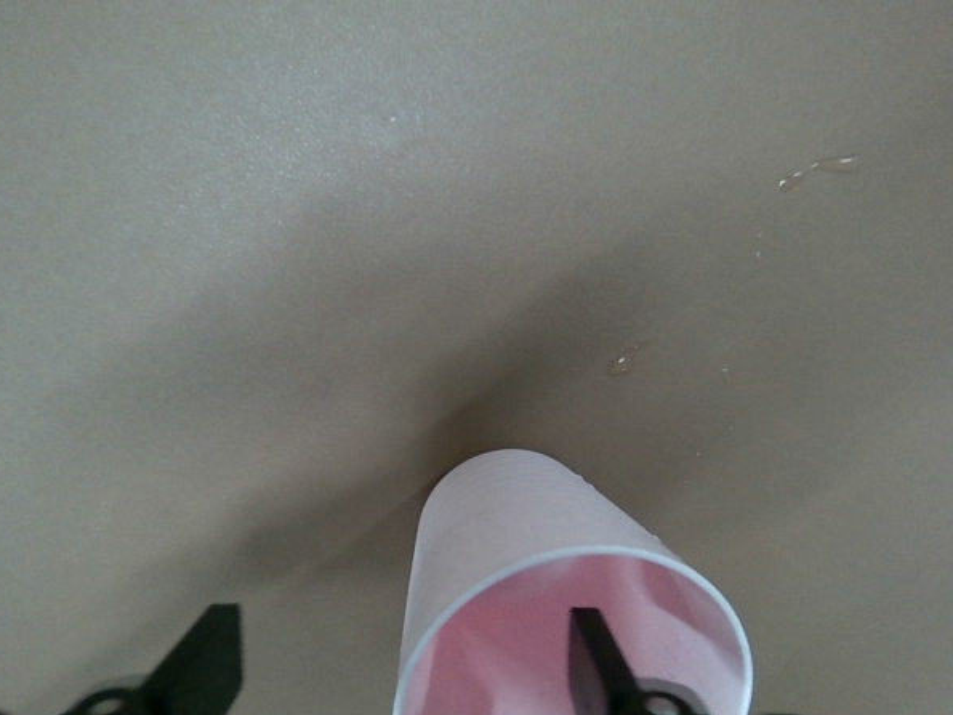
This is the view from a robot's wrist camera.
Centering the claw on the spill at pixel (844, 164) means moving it 13.2 cm right and 12.9 cm up.
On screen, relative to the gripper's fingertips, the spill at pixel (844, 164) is higher.
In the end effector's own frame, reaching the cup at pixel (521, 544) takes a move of 2.6 cm right, 3.5 cm up and 3.7 cm back.
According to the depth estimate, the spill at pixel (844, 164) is 18.7 cm from the camera.
